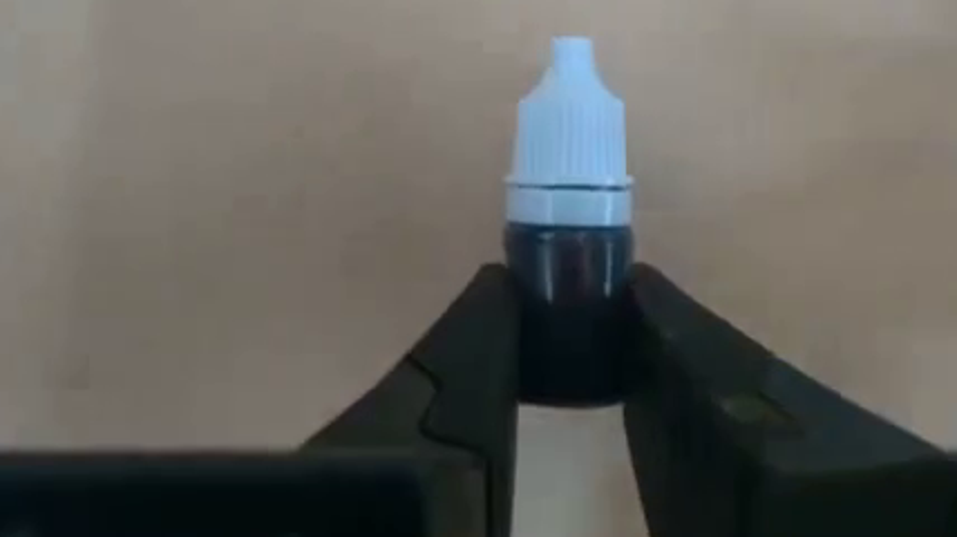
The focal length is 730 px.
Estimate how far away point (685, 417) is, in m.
0.070
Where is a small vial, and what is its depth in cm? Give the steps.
Pixel: (569, 182)
Edge pixels: (567, 36), (567, 403)
Size in the image = 403 - 36 = 367 px
Real size ~ 5.1 cm
Distance = focal length * real size / size in the image = 730 * 5.1 / 367 = 10.1 cm
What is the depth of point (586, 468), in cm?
13.1
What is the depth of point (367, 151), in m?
0.123
